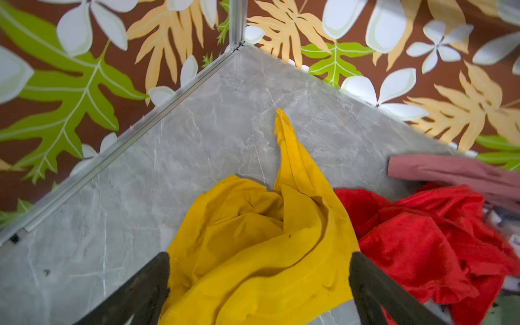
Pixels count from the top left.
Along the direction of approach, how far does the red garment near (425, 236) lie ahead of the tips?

Looks like 10.2 cm.

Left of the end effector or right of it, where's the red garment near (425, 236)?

Should be right.

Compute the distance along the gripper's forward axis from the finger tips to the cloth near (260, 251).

That'd be 6.2 cm.

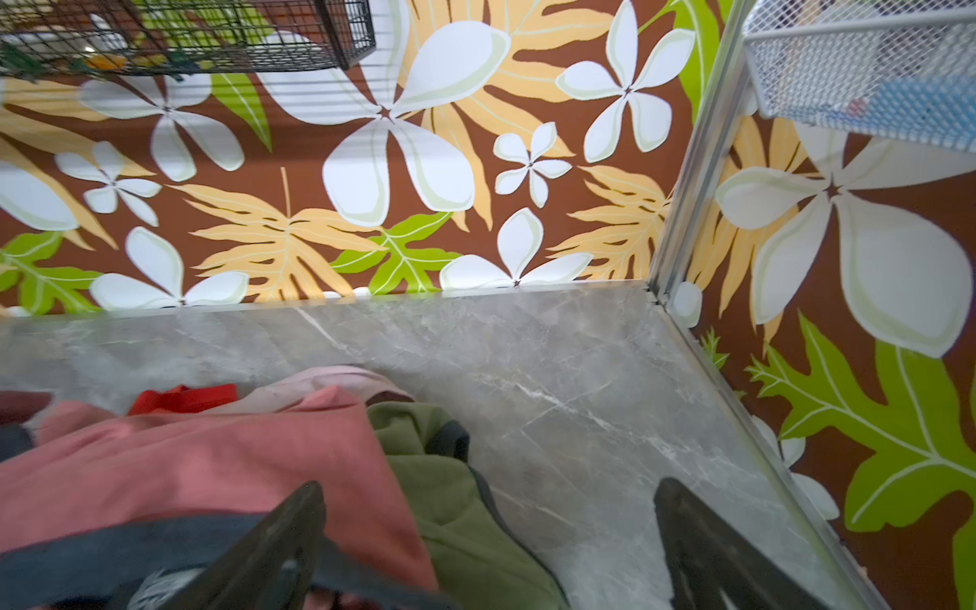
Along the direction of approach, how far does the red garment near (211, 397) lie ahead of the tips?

Looks like 19.7 cm.

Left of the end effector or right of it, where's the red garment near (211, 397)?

Should be left.

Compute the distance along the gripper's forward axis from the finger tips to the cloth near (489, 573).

That'd be 4.6 cm.

